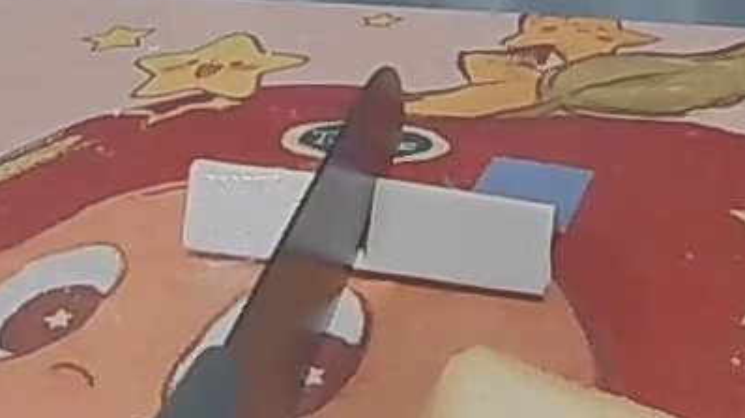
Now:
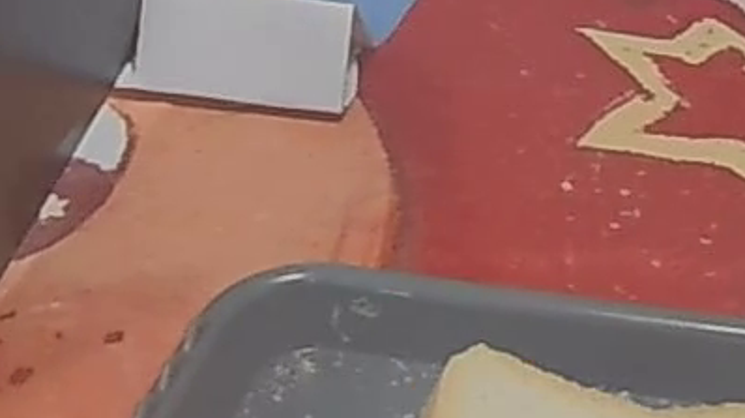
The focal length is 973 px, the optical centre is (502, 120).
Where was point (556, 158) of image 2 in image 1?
[724, 336]
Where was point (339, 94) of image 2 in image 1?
[540, 278]
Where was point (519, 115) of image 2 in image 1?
[689, 295]
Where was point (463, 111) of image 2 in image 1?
[643, 292]
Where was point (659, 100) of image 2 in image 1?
out of view
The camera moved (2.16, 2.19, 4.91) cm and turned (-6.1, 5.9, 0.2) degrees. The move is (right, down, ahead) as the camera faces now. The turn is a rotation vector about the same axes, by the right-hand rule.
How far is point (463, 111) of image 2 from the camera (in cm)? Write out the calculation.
Match in image 1: (643, 292)
Lens distortion: small
Corrected for the turn = (643, 292) rotated by (6.1, -5.9, -0.2) degrees = (541, 185)
Disparity in x = 541 - 463 = 78 px
Pixels from centre = 541 - 502 = 39 px
Depth = (focal length × move right - pixels from centre × move ahead) / disparity = (973 × 2.16 - 39 × 4.91) / 78 = (2101.68 - 191.49) / 78 = 1910.19 / 78 = 24.5 cm
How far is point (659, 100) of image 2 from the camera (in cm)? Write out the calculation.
Match in image 1: out of view, so can't triangulate
Depth by eye ≈ 24.2 cm
